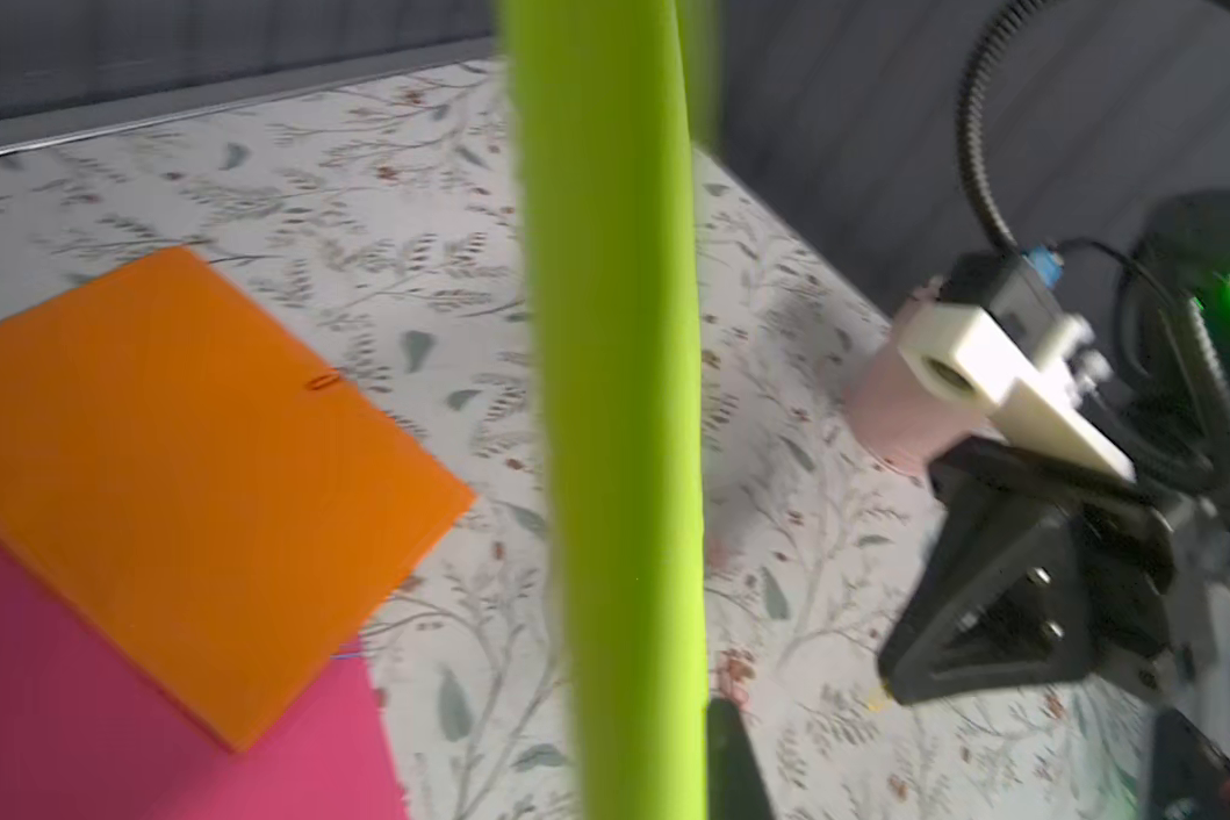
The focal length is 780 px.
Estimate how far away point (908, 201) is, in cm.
75.3
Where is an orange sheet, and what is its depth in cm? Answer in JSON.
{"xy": [208, 493], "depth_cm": 35.7}
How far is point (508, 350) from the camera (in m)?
0.491
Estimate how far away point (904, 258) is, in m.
0.776
